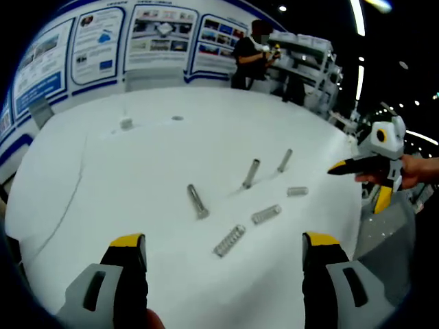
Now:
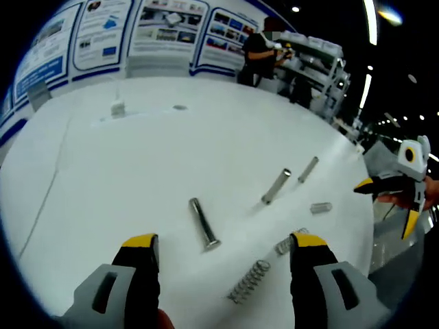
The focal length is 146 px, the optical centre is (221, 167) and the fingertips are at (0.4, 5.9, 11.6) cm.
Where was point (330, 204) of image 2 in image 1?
[307, 188]
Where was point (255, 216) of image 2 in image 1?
[237, 196]
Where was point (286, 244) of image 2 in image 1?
[260, 215]
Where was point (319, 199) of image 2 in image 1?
[296, 184]
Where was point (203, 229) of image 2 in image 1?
[197, 203]
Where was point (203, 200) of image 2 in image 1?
[197, 186]
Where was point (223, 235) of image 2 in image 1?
[212, 208]
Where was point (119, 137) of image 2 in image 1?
[130, 146]
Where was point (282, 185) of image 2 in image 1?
[255, 172]
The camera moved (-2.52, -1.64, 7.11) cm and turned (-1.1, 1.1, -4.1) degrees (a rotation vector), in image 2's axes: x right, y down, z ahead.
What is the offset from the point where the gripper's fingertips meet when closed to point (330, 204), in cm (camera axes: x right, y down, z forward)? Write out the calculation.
Same point in image 1: (307, 188)
Lens distortion: too large to triangulate
Depth: about 20.7 cm
Right of the camera: about 19.9 cm
Down from the camera: about 6.8 cm
From the fingertips = (right, down, depth) - fingertips = (19.9, 6.8, 20.7) - (0.4, 5.9, 11.6) = (19.5, 0.9, 9.1) cm
Would the fingertips close on that exact spot? no
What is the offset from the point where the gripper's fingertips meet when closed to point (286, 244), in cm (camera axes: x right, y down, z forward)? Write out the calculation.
Same point in image 1: (260, 215)
Lens distortion: too large to triangulate
Depth: about 14.3 cm
Right of the camera: about 7.6 cm
Down from the camera: about 9.1 cm
From the fingertips = (right, down, depth) - fingertips = (7.6, 9.1, 14.3) - (0.4, 5.9, 11.6) = (7.2, 3.2, 2.7) cm
Would the fingertips close on that exact spot? no
